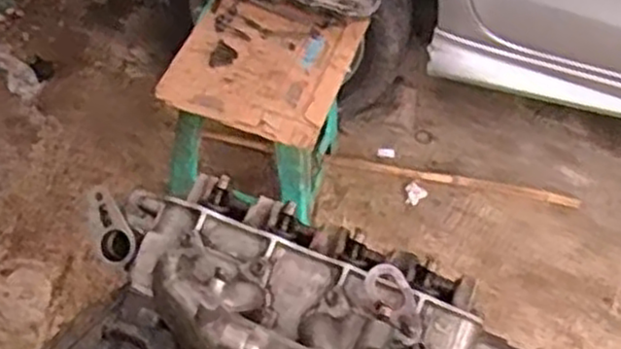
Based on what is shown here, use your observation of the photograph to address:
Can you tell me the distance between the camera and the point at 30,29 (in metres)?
1.833

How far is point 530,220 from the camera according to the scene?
167.2cm

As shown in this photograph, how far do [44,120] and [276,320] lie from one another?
48.00 inches

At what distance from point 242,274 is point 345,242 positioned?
0.116 meters

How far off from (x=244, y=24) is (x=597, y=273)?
0.911 meters

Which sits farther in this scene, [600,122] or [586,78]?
[600,122]

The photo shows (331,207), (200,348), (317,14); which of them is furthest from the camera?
(331,207)

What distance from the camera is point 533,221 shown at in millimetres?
1673

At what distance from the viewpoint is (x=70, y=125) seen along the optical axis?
1.718m

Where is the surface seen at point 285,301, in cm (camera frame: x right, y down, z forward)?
(-2.3, 11.6, 69.0)

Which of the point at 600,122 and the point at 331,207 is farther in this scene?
the point at 600,122

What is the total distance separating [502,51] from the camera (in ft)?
4.962

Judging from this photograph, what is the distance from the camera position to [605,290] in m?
1.598

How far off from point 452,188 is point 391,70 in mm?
301

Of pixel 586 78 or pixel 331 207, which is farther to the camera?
pixel 331 207

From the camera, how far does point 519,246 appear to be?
1.640m

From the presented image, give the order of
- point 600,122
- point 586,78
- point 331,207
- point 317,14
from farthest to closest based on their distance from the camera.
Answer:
point 600,122 → point 331,207 → point 586,78 → point 317,14

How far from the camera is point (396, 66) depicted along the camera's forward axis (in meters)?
1.693

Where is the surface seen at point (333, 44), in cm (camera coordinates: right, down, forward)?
(4.2, -23.3, 133.9)

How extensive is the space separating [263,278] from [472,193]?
1.104m

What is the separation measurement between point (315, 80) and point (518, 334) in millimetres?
680

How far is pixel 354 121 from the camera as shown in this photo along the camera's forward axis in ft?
5.684

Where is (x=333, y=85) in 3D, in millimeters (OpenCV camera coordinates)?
(40, -156, 1303)
